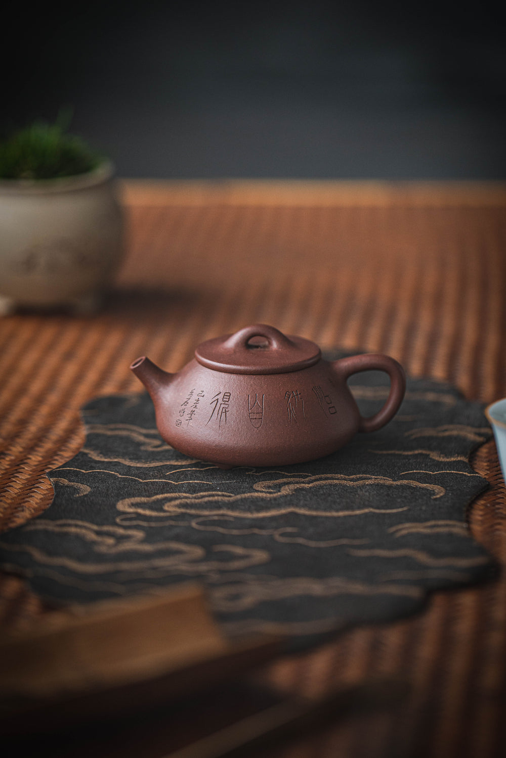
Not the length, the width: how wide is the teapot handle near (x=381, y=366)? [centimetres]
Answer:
Roughly 4.0 cm.
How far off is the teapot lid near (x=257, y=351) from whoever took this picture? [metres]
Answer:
Roughly 0.675 m.
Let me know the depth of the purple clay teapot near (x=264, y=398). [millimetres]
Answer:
Roughly 656 mm.
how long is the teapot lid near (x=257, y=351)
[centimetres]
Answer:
Roughly 7.0 cm.
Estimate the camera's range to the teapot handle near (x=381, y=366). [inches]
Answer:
Roughly 27.2 in.
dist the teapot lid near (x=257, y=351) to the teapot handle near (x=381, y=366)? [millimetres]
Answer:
Roughly 73 mm.
